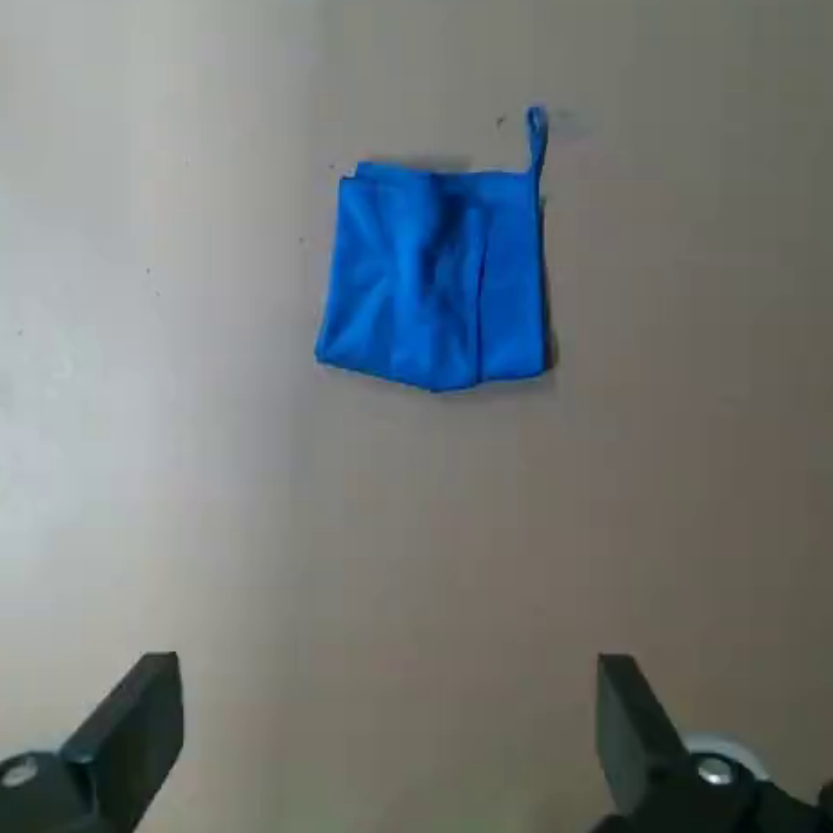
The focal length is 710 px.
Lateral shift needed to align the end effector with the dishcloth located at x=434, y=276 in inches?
0.3 in right
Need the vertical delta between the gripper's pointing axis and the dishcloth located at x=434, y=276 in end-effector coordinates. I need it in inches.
4.4 in up
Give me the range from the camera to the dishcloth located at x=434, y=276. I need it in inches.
19.4 in
